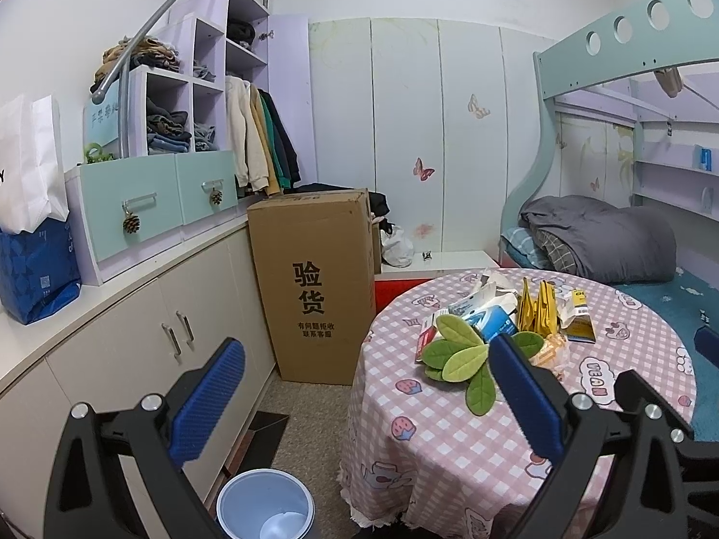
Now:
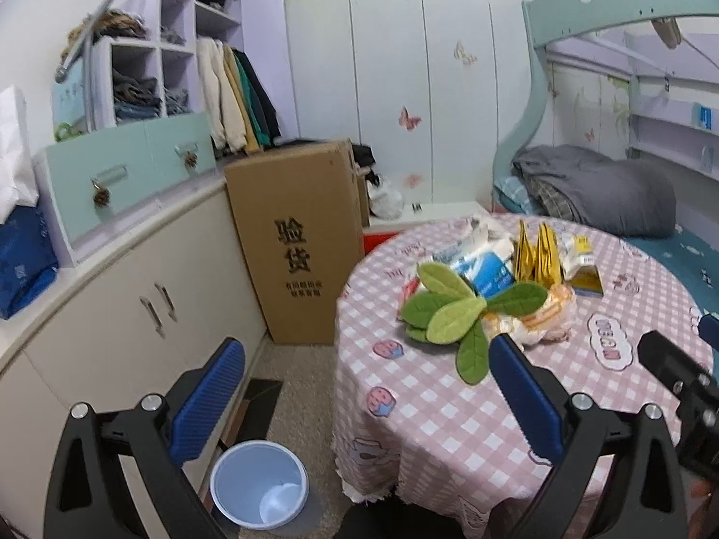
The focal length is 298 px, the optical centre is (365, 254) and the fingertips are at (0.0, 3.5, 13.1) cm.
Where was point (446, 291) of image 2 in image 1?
[459, 339]
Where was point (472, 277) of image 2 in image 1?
[481, 328]
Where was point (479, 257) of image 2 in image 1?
[487, 310]
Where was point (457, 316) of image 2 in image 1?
[468, 360]
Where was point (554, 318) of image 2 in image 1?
[549, 362]
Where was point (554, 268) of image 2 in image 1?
[551, 319]
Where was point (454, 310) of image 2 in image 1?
[466, 355]
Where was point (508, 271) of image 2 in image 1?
[512, 322]
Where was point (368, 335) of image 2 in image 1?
[391, 375]
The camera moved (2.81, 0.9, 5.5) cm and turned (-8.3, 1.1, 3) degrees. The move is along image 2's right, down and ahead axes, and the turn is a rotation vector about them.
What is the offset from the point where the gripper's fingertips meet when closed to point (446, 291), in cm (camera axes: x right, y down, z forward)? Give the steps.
In image 1: (459, 339)
Lens distortion: small
With the camera's turn undone = (459, 339) rotated by (8.3, -1.1, -3) degrees = (453, 289)
Disparity in x = 453 − 446 = 7 px, too small to triangulate
Depth by eye ≈ 28.5 cm
Right of the camera ≈ 8.0 cm
Down from the camera ≈ 3.7 cm
Offset = (right, down, depth) − fingertips = (8.0, 3.7, 28.5) − (0.0, 3.5, 13.1) = (8.0, 0.2, 15.4) cm
Between the fingers? no
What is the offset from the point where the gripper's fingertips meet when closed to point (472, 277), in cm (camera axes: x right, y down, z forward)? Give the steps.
In image 1: (481, 328)
Lens distortion: small
With the camera's turn undone = (481, 328) rotated by (8.3, -1.1, -3) degrees = (474, 277)
Disparity in x = 474 − 472 = 2 px, too small to triangulate
Depth by eye ≈ 29.9 cm
Right of the camera ≈ 11.2 cm
Down from the camera ≈ 2.5 cm
Offset = (right, down, depth) − fingertips = (11.2, 2.5, 29.9) − (0.0, 3.5, 13.1) = (11.2, -1.0, 16.8) cm
Between the fingers? no
